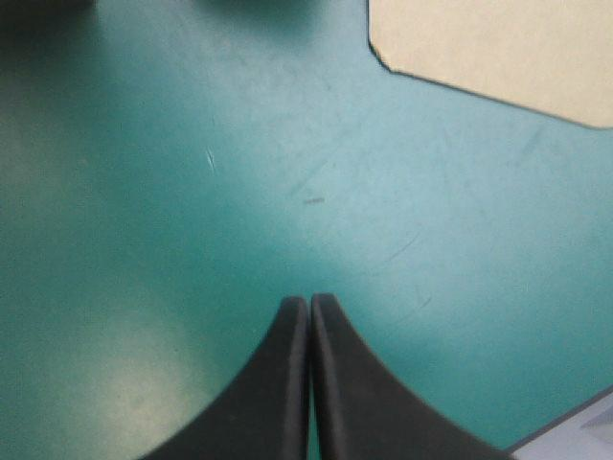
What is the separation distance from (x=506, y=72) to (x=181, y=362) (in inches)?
7.54

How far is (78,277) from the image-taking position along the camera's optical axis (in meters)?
0.21

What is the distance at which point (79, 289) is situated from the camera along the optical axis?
0.688 ft

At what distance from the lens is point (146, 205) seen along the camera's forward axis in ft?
0.70

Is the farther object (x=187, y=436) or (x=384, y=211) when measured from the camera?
(x=384, y=211)

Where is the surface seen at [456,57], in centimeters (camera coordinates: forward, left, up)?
(21.5, -6.9, 6.8)

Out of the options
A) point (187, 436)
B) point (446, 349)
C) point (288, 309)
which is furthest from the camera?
point (446, 349)

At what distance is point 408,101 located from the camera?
0.705ft

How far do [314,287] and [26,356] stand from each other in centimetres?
12.8

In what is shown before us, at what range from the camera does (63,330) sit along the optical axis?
0.21 metres

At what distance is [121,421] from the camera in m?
0.20

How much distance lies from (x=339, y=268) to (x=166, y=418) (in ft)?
0.32

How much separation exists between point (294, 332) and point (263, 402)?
0.02 meters

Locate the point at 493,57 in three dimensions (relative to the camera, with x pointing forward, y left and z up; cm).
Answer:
(21.5, -8.6, 6.7)

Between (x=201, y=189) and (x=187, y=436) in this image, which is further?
(x=201, y=189)

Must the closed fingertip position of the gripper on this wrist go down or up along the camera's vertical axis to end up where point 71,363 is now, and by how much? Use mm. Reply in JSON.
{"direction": "down", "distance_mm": 36}

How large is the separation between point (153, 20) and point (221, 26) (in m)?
0.03

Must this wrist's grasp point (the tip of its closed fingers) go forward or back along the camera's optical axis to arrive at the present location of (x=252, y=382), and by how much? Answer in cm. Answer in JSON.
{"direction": "back", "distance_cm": 4.1}

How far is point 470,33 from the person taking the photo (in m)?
0.22

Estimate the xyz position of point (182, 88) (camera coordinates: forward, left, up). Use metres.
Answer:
(0.219, 0.055, 0.054)

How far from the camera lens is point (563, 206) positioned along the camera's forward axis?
8.18 inches

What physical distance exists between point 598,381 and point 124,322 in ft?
0.66

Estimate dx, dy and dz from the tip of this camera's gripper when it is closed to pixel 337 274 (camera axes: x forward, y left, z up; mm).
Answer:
(87, -14, 2)

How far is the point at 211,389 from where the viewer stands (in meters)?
0.20

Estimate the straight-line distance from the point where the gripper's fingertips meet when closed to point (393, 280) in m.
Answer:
0.09

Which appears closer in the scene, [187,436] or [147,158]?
[187,436]

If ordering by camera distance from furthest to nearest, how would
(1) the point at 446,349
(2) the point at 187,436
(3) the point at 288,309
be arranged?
(1) the point at 446,349 → (3) the point at 288,309 → (2) the point at 187,436
